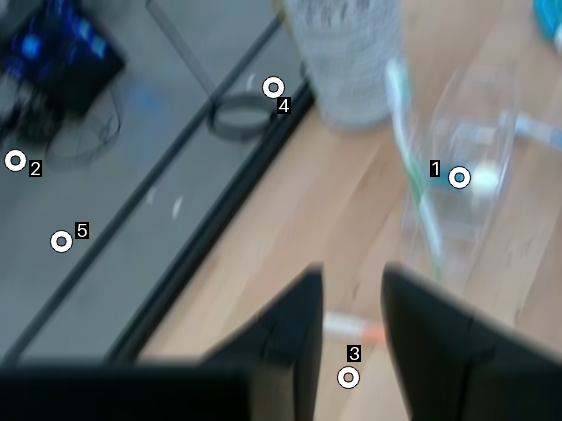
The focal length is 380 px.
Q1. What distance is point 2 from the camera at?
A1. 2.24 m.

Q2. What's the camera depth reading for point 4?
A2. 1.82 m.

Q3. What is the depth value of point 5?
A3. 1.80 m.

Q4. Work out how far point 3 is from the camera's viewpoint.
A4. 0.32 m.

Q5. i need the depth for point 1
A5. 0.31 m.

